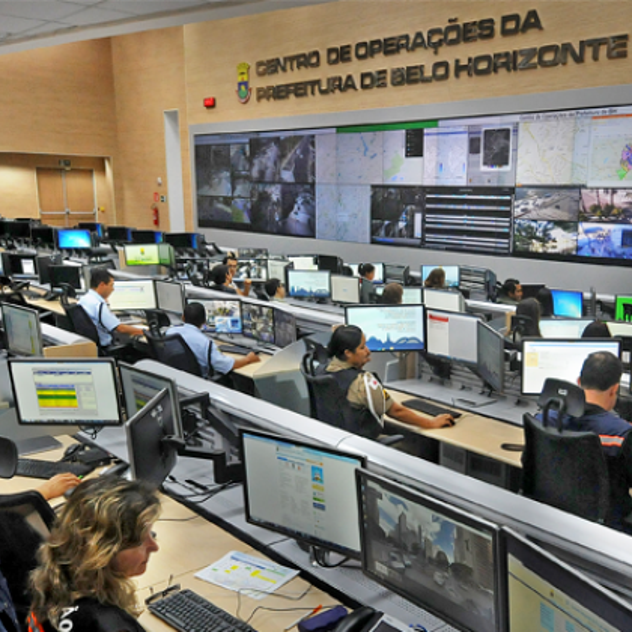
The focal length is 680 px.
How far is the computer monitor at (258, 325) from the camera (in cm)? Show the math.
Edge pixels: (258, 304), (258, 341)
True size ≈ 30.2 cm
Apparent size = 341 - 304 = 37 px
Depth = focal length × true size / apparent size = 680 × 30.2 / 37 = 555.0 cm
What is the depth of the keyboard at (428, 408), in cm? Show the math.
Edge pixels: (404, 400), (458, 418)
True size ≈ 34.6 cm
Apparent size = √((458 - 404)² + (418 - 400)²) = 57 px
Depth = focal length × true size / apparent size = 680 × 34.6 / 57 = 412.8 cm
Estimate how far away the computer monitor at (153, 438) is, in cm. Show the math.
Edge pixels: (149, 400), (159, 488)
True size ≈ 34.8 cm
Apparent size = √((159 - 149)² + (488 - 400)²) = 89 px
Depth = focal length × true size / apparent size = 680 × 34.8 / 89 = 265.9 cm
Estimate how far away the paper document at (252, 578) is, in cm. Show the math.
Edge pixels: (194, 576), (298, 571)
True size ≈ 33.6 cm
Apparent size = √((298 - 194)² + (576 - 571)²) = 104 px
Depth = focal length × true size / apparent size = 680 × 33.6 / 104 = 219.7 cm
